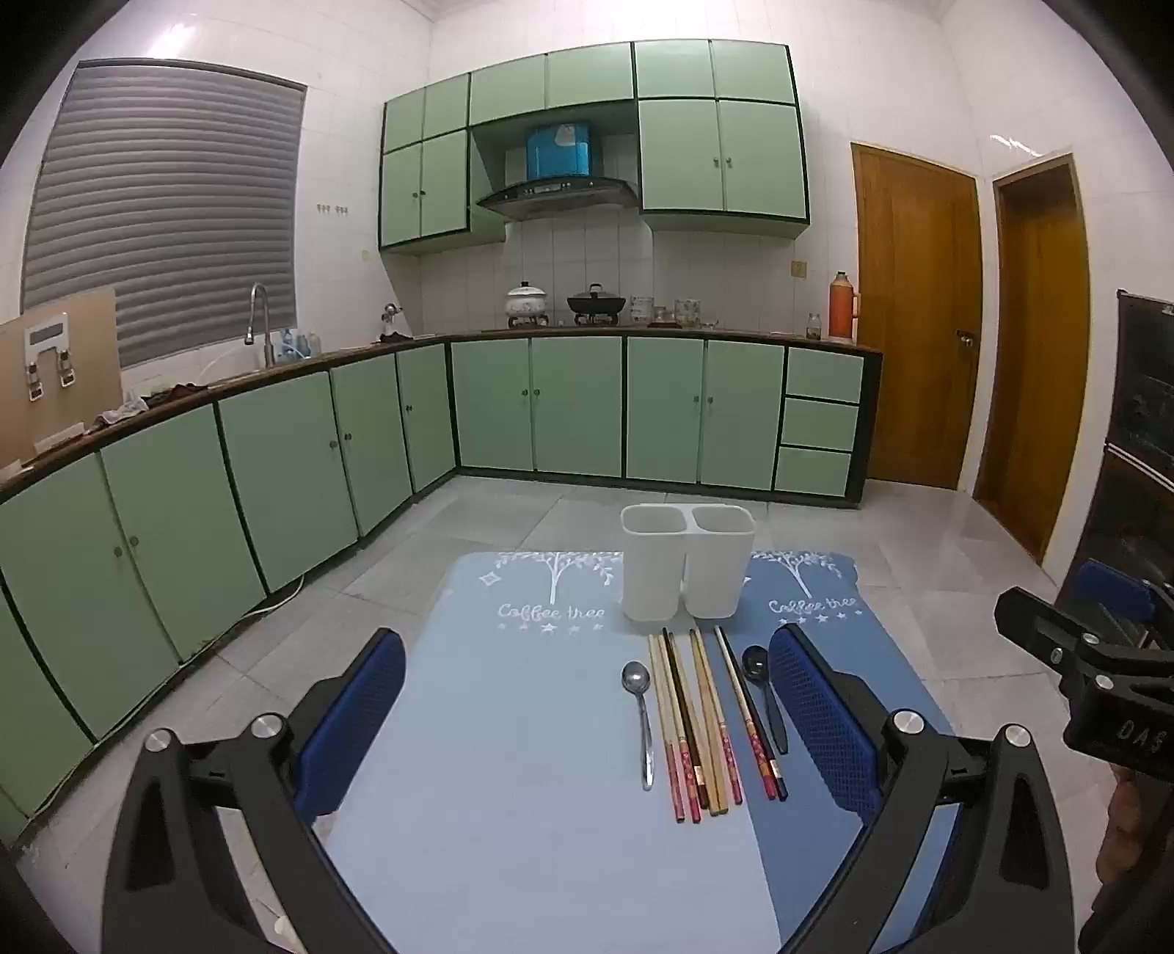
Query: In this wrist-camera shot, is the light blue cloth @ (495, 820) to the right or the left of the white two-compartment utensil holder @ (706, 541)?
A) right
B) left
Result: B
Query: What is the camera-frame offset (left/right, up/down, forward/back) of the metal spoon @ (633, 677) relative to the light blue cloth @ (495, 820)?
A) 119mm to the right, then 72mm up, then 147mm forward
B) 119mm to the right, then 72mm down, then 147mm forward
C) 119mm to the left, then 72mm up, then 147mm forward
D) 119mm to the left, then 72mm down, then 147mm forward
Result: A
Query: Tell me if the white two-compartment utensil holder @ (706, 541) is up or down from the light blue cloth @ (495, 820) in this photo.
A) up
B) down
Result: A
Query: Is the white two-compartment utensil holder @ (706, 541) wider than what fits between fingers that open to 64mm?
A) No
B) Yes
Result: B
Query: The white two-compartment utensil holder @ (706, 541) stays put; to reach it, must the light blue cloth @ (495, 820) move farther from the camera or closer to it?
A) closer
B) farther
Result: B
